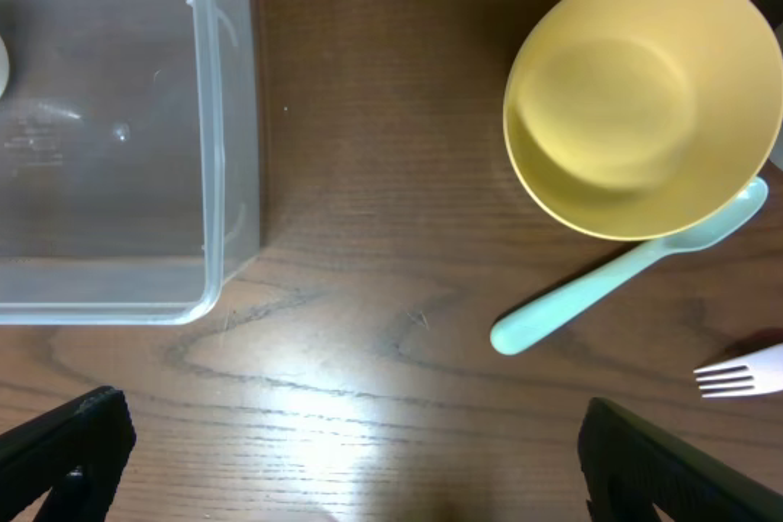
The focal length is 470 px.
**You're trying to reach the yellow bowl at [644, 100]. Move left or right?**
Right

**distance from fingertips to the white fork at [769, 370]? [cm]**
28.2 cm

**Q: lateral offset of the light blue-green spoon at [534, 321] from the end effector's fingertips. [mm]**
106 mm right

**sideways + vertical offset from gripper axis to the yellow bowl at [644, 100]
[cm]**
15.6 cm right and 4.5 cm up

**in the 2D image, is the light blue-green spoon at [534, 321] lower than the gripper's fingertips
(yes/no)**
No

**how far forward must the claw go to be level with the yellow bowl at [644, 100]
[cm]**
19.0 cm

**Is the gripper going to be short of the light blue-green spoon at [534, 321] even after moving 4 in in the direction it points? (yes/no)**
Yes

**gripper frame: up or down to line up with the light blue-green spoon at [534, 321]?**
Down

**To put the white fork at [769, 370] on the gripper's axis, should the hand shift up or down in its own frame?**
Down

